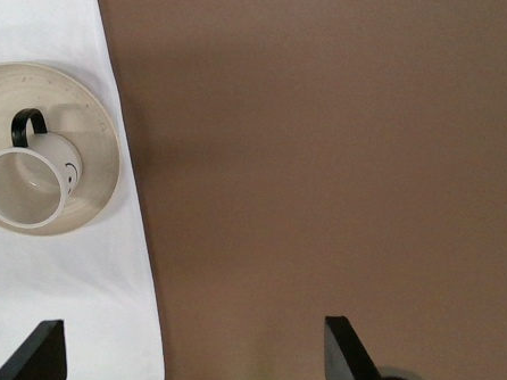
the dark handle seen at (25, 115) lateral side ... left
the dark handle seen at (25, 115) depth estimate (centimetres) ... 49.4
